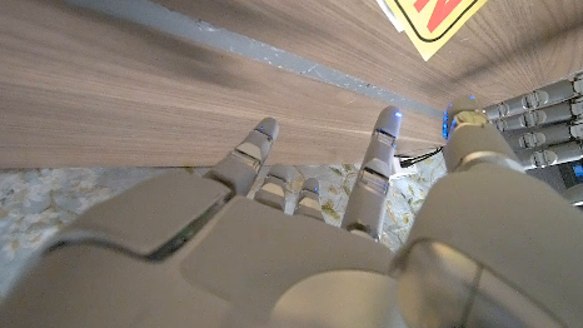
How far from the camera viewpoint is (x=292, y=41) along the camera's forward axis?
20.3 centimetres

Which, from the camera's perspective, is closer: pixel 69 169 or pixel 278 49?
pixel 278 49

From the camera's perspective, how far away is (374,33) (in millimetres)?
208

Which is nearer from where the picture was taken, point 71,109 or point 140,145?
point 71,109

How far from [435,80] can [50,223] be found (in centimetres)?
43.9

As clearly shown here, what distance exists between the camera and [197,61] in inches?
8.23

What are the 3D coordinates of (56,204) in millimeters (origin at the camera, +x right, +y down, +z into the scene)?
(-238, 38, 330)

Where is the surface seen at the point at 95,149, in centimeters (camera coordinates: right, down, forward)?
(-19.5, -1.4, 31.7)

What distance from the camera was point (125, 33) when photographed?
0.570 ft

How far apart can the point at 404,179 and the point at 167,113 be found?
2.403 feet

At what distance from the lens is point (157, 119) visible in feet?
0.920

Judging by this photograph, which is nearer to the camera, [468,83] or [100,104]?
[100,104]

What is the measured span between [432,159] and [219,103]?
84.7 centimetres

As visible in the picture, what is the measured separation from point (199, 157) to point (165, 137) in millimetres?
85

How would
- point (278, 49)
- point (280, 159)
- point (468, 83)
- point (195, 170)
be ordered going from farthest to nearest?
point (280, 159) → point (195, 170) → point (468, 83) → point (278, 49)

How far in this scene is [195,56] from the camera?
20.3 centimetres

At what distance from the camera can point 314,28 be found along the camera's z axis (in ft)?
0.631

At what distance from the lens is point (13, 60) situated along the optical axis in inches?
7.22

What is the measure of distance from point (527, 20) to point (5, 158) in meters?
0.497

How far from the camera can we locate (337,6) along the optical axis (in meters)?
0.177

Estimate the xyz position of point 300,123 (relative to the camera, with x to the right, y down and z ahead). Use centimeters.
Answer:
(1.4, -4.9, 36.0)

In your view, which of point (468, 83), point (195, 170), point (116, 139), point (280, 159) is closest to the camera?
point (116, 139)

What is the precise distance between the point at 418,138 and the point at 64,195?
1.911 ft
